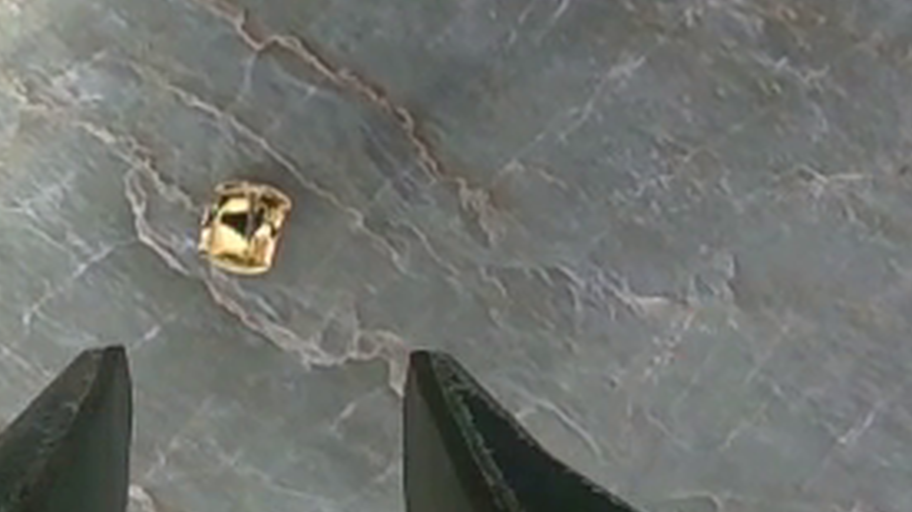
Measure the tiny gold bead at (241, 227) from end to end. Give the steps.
Actual size: about 1.1 cm
Endpoints: (228, 273), (255, 184)
Size in the image = sqrt((255 - 228)^2 + (273 - 184)^2) = 93 px
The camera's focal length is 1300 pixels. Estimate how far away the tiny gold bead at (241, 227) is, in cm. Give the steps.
Distance from the camera = focal length * actual size / size in the image = 1300 * 1.1 / 93 = 15.4 cm
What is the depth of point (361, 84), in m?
0.151
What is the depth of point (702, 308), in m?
0.169
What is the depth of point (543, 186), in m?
0.159
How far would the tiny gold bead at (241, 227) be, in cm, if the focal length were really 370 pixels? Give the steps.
Distance from the camera = focal length * actual size / size in the image = 370 * 1.1 / 93 = 4.4 cm
